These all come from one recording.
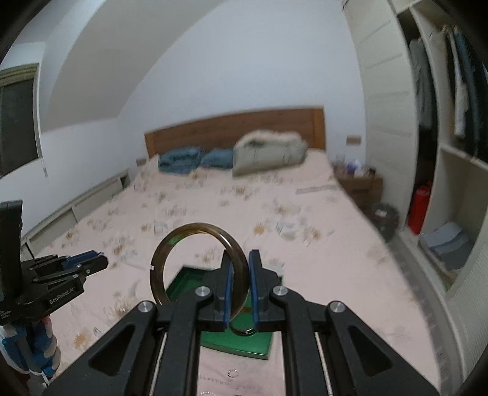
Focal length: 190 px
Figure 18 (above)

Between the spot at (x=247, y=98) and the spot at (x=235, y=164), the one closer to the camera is the spot at (x=235, y=164).
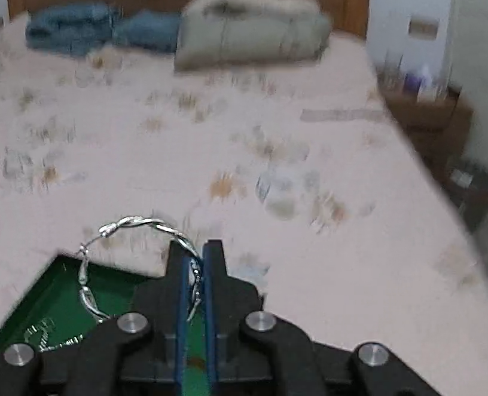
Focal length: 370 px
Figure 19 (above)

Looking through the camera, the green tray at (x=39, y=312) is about 0.42 m away.
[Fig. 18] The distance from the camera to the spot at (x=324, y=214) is 0.74 m.
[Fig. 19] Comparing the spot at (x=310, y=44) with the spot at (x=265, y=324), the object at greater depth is the spot at (x=310, y=44).
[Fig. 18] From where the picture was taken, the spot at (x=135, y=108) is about 1.69 m away.
